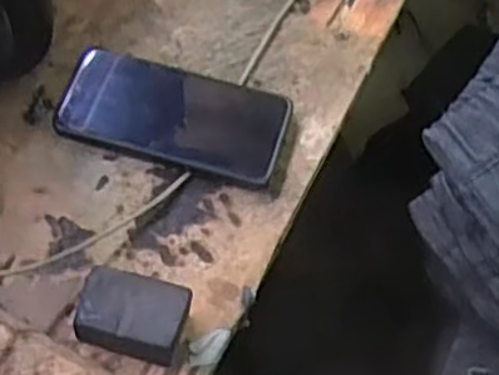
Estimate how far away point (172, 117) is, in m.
0.583
